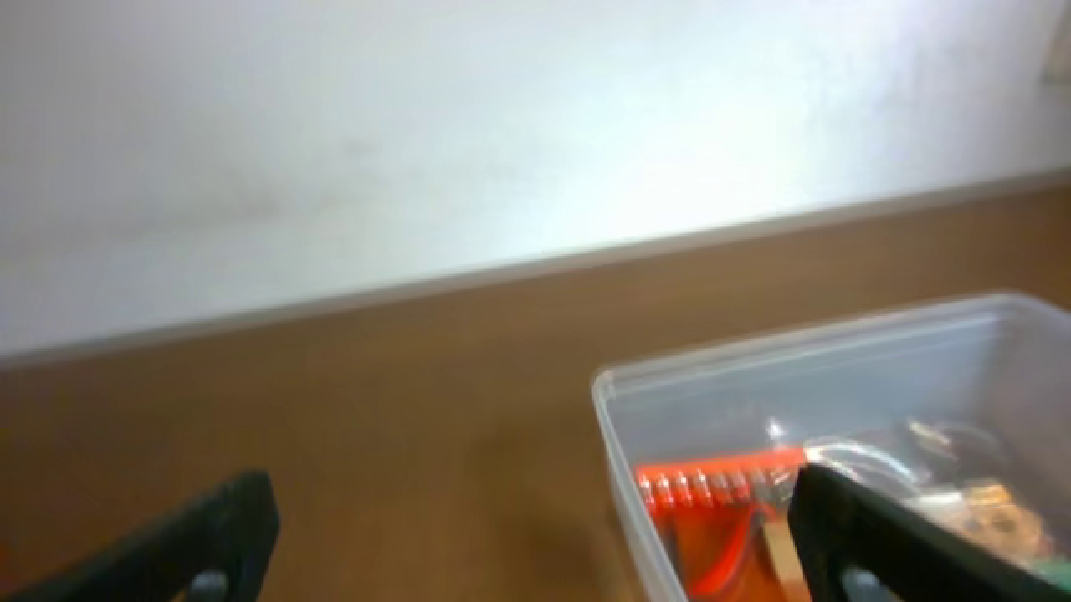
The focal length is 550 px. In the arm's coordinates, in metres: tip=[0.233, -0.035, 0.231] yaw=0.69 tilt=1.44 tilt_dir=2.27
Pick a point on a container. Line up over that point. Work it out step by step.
Container: at (703, 393)
Going straight down, the gripper lands: below the image
Offset right in the image ~ 0.100 m
Offset up in the image ~ 0.214 m
Image right, in the arm's axes = (cos(yaw), sin(yaw)) = (cos(0.69), sin(0.69)) = (0.771, 0.637)
Image up, in the arm's axes = (-sin(yaw), cos(yaw)) = (-0.637, 0.771)
Move = offset right * image right + offset up * image up = 0.100 * (0.771, 0.637) + 0.214 * (-0.637, 0.771) = (-0.059, 0.229) m
Target = tip + move = (0.233, -0.035) + (-0.059, 0.229) = (0.174, 0.194) m
Length of the move = sqrt((-0.059)**2 + 0.229**2) = 0.236 m
Lined up already (within 0.02 m)? 0.236 >= 0.02, so no
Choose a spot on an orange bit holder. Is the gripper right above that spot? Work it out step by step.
Orange bit holder: at (720, 485)
Going straight down, the gripper lands: below the image
Offset right in the image ~ 0.103 m
Offset up in the image ~ 0.165 m
Image right, in the arm's axes = (cos(yaw), sin(yaw)) = (cos(0.69), sin(0.69)) = (0.771, 0.637)
Image up, in the arm's axes = (-sin(yaw), cos(yaw)) = (-0.637, 0.771)
Move = offset right * image right + offset up * image up = 0.103 * (0.771, 0.637) + 0.165 * (-0.637, 0.771) = (-0.026, 0.193) m
Target = tip + move = (0.233, -0.035) + (-0.026, 0.193) = (0.207, 0.158) m
Length of the move = sqrt((-0.026)**2 + 0.193**2) = 0.195 m
Lined up (within 0.02 m)? 0.195 >= 0.02, so no
